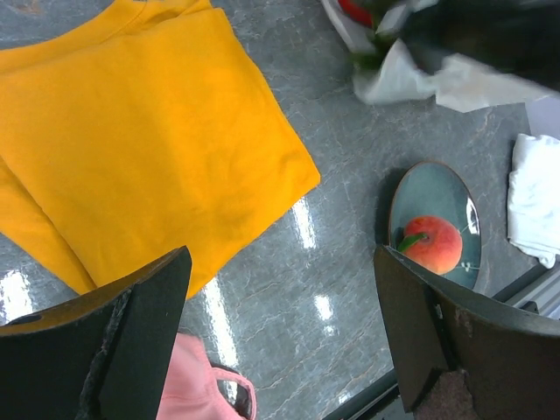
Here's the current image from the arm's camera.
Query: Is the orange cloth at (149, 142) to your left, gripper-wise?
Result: Yes
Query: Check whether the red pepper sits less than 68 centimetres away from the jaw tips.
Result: Yes
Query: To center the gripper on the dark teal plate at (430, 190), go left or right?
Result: Right
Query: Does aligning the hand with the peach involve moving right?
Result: Yes
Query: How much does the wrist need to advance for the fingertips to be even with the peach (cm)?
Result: 15.0 centimetres
